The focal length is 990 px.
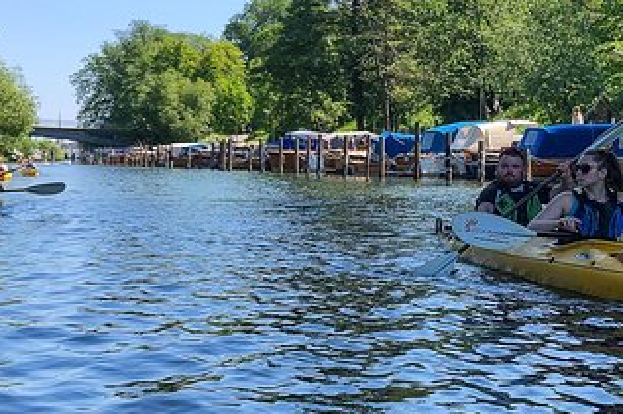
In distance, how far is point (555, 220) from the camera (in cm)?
1183

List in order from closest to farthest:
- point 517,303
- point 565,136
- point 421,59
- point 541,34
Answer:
point 517,303, point 565,136, point 541,34, point 421,59

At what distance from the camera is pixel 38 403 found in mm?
6878

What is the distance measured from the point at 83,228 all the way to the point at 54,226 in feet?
2.18

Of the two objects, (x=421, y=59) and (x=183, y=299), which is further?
(x=421, y=59)

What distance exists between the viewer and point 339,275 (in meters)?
13.1

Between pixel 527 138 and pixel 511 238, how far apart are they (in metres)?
28.4

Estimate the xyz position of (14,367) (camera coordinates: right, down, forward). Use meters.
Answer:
(-2.25, 1.23, 7.93)

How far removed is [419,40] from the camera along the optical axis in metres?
69.1

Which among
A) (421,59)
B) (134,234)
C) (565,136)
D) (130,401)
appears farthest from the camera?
(421,59)

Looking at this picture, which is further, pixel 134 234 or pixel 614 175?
pixel 134 234

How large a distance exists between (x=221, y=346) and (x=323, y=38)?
200 ft

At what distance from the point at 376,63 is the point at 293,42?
630 cm

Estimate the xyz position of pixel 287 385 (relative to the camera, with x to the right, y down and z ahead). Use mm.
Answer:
(-158, 1274, 7164)

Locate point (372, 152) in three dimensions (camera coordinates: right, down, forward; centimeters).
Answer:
(356, -320, 5739)

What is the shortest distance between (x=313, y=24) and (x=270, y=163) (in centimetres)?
1030

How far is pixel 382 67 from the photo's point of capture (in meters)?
67.2

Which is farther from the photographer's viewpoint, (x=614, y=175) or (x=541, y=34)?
(x=541, y=34)

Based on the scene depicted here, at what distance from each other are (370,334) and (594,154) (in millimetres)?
3408

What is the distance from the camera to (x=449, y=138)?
145 feet

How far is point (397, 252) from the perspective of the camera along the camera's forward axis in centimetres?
1569

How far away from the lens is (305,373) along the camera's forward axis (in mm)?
7507

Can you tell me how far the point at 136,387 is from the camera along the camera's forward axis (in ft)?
23.8
